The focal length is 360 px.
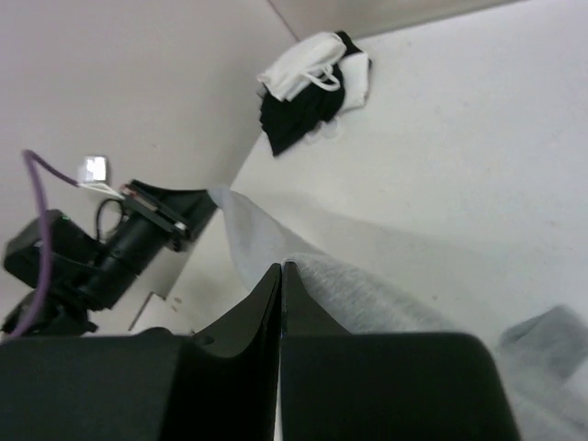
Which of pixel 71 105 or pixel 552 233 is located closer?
pixel 552 233

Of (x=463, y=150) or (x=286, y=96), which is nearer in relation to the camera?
(x=463, y=150)

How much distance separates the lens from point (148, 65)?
72.0cm

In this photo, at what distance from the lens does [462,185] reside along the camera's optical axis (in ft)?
1.53

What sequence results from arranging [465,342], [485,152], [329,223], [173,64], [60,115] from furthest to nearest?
[173,64]
[60,115]
[329,223]
[485,152]
[465,342]

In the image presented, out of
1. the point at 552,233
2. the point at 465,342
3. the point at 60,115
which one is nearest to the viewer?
the point at 465,342

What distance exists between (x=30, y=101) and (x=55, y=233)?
0.39 metres

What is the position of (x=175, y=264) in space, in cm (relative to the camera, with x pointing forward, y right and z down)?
(83.3, -27.8, 9.3)

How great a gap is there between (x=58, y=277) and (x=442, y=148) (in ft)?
1.65

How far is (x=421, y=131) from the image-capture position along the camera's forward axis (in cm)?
55.2

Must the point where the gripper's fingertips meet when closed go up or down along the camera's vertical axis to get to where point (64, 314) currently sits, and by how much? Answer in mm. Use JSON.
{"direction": "down", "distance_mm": 75}

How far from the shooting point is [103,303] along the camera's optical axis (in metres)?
0.40

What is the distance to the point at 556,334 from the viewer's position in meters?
0.33

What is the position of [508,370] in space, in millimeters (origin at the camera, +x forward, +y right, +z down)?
(333, 199, 137)

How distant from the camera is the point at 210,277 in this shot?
70.7 centimetres

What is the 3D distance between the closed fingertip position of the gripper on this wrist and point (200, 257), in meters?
0.64

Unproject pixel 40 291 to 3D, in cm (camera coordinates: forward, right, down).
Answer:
(35.4, -25.3, 6.7)

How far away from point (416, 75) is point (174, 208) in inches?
18.16

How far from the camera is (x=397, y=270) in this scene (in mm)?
467

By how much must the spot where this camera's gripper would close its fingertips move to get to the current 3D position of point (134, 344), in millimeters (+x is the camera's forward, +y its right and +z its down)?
(-115, -10, -8)

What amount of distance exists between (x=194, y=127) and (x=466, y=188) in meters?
0.59

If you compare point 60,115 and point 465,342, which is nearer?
point 465,342

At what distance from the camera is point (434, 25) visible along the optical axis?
654 millimetres

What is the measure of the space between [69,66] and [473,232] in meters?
0.70

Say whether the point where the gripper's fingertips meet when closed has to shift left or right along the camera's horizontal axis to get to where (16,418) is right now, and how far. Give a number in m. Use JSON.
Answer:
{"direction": "left", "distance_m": 0.018}

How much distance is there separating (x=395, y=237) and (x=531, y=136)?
206 mm

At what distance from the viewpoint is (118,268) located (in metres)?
0.40
